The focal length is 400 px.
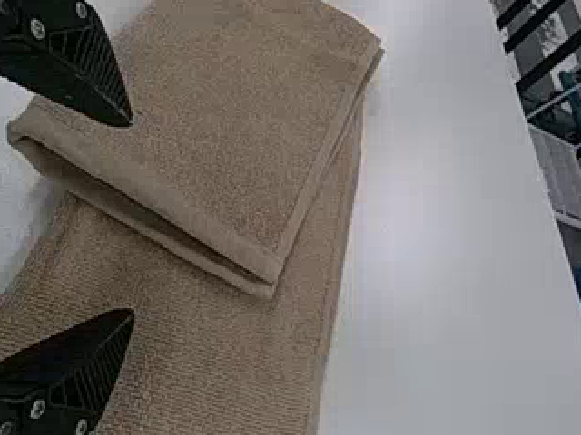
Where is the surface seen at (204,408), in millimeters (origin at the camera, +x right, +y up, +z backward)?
(-41, -92, -188)

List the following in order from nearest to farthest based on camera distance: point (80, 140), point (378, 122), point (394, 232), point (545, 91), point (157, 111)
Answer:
point (80, 140), point (157, 111), point (394, 232), point (378, 122), point (545, 91)

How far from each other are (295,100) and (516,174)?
0.26 metres

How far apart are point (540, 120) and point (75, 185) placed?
255.3 cm

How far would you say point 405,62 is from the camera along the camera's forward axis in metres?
0.42

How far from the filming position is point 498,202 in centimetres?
37.3

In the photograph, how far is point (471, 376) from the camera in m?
0.27

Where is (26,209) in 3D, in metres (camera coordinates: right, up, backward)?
(-0.138, 0.004, -0.202)

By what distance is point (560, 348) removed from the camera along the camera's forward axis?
1.046 ft

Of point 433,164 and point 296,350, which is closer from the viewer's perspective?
point 296,350

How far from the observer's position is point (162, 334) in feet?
0.64

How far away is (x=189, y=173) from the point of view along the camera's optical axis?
0.763 feet

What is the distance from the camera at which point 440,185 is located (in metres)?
0.35

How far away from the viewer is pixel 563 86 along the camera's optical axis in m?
2.30

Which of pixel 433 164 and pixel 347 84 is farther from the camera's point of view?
pixel 433 164

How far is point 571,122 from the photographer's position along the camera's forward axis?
7.540 feet

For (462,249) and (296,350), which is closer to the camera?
(296,350)

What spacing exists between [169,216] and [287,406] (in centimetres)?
11.8

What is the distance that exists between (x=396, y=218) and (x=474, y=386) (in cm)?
12.9

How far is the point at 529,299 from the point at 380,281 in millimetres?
150

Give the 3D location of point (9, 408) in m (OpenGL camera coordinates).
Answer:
(-0.074, -0.051, -0.103)

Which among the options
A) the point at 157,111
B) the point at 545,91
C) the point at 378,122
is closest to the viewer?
the point at 157,111

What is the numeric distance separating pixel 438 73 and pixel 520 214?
17.5cm
